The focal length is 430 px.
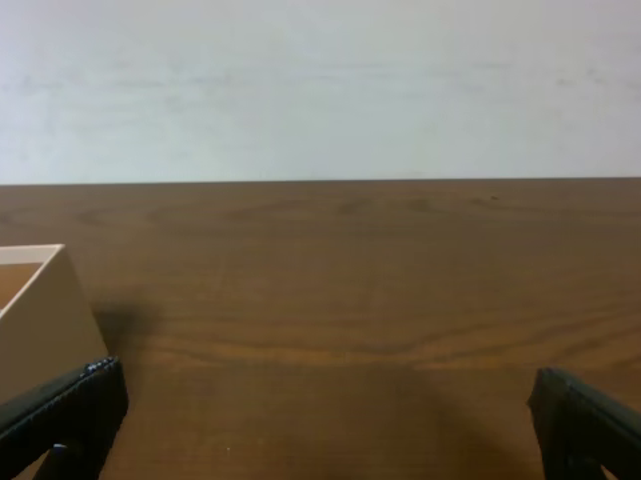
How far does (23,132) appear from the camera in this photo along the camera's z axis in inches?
23.73

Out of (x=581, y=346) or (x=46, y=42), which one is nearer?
(x=581, y=346)

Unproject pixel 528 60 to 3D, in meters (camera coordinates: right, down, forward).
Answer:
(0.254, -0.219, 0.522)

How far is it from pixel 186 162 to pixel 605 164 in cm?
58.0

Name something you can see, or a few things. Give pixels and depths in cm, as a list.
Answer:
- container wall [22, 334]: 23.9 cm

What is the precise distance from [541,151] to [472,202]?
0.13m

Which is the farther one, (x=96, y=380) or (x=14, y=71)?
(x=14, y=71)

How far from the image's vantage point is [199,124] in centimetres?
58.3

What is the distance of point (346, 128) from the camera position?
0.58m

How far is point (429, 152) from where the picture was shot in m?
0.59

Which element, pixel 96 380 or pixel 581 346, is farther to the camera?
pixel 581 346

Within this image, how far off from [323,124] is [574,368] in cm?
40.4

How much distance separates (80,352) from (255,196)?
1.045 feet

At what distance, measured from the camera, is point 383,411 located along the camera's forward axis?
0.28m

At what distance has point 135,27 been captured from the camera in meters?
0.53

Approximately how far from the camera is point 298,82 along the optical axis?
0.55 m

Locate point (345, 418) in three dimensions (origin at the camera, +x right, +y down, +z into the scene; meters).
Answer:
(0.016, 0.116, 0.282)

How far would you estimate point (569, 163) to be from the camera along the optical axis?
0.59 metres
